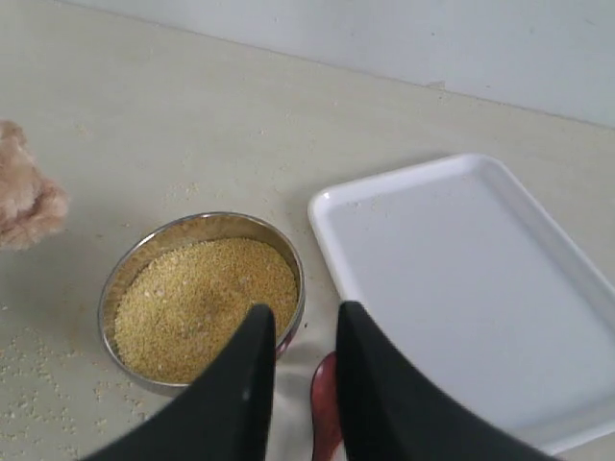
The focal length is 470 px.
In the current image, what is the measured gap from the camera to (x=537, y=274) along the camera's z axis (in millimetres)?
394

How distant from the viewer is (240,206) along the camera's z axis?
465 mm

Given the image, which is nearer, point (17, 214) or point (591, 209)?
point (17, 214)

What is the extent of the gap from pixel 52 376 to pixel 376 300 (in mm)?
253

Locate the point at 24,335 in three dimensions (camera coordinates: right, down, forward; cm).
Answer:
(-22.4, 10.0, 38.1)

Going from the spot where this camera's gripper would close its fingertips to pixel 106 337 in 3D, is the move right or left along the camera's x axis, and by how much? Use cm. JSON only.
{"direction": "left", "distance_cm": 12.9}

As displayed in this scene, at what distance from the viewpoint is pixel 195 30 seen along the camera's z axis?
2.354ft

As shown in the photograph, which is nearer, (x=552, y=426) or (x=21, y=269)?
(x=552, y=426)

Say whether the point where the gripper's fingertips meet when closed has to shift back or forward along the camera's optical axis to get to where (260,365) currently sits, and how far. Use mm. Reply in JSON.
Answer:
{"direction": "back", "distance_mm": 25}

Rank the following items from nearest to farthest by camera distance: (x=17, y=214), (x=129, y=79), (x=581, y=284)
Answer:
1. (x=17, y=214)
2. (x=581, y=284)
3. (x=129, y=79)

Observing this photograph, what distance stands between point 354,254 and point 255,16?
1.272 ft

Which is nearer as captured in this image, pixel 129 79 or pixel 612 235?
pixel 612 235

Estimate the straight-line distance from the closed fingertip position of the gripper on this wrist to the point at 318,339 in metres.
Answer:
0.25

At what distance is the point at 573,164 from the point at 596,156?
0.03m

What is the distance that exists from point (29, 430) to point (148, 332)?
0.11 metres

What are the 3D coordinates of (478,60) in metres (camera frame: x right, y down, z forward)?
(0.188, -0.163, 0.520)

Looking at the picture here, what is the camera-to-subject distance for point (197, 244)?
385 millimetres

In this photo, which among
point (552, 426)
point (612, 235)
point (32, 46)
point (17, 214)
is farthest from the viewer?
point (32, 46)

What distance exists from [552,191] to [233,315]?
32.5 centimetres

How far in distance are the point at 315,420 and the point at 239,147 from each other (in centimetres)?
30.8

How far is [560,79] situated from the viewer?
48.8cm

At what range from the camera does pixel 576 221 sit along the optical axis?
16.99 inches

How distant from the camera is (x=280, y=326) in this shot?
0.32 m

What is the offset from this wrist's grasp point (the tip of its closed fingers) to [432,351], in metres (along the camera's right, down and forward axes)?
(0.095, 0.072, 0.232)

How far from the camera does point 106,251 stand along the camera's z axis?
43.6 cm

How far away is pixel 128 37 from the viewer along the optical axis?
0.72 m

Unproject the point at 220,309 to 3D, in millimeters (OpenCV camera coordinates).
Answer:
(-62, 72, 344)
